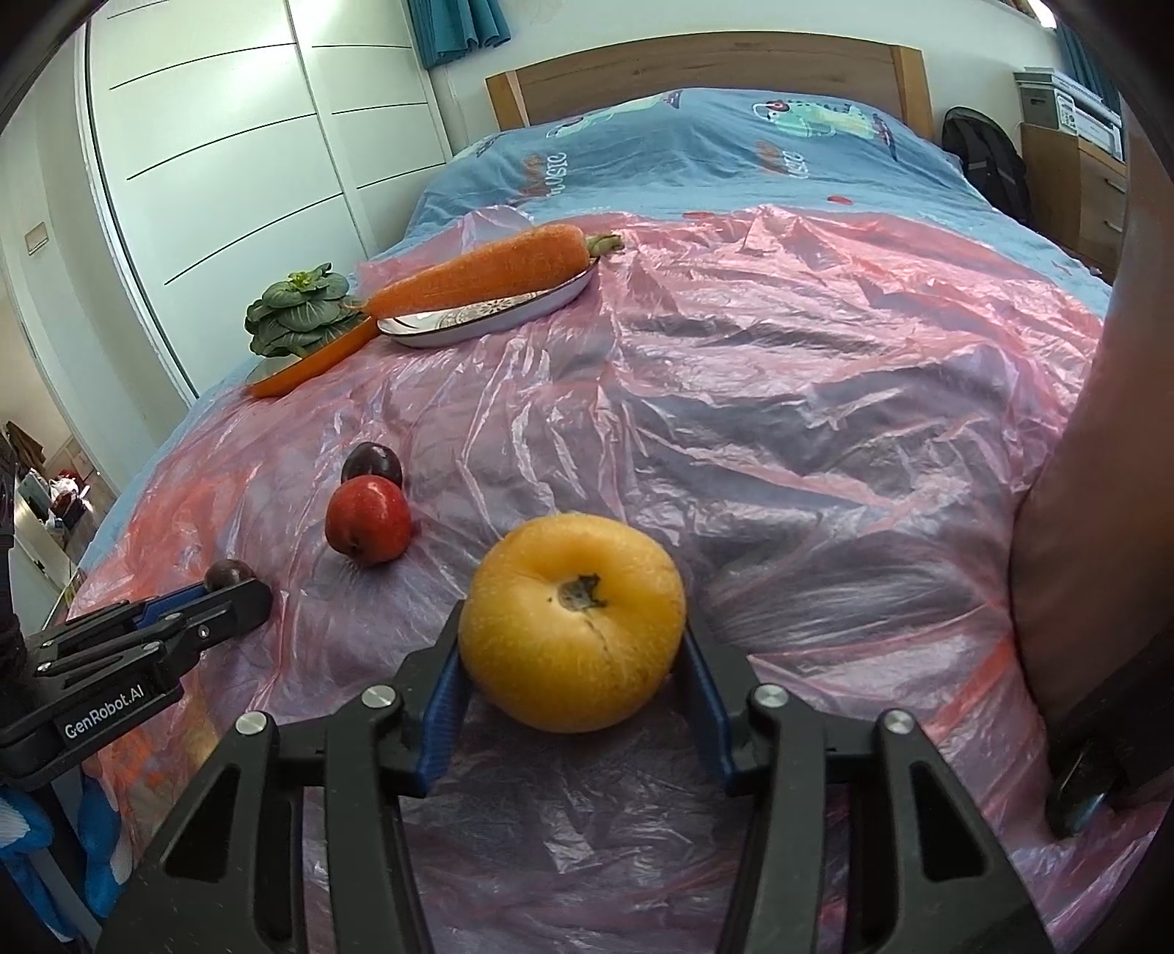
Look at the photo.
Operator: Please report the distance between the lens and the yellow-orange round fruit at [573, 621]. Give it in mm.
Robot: About 86 millimeters
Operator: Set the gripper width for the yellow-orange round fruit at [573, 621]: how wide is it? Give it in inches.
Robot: About 1.9 inches
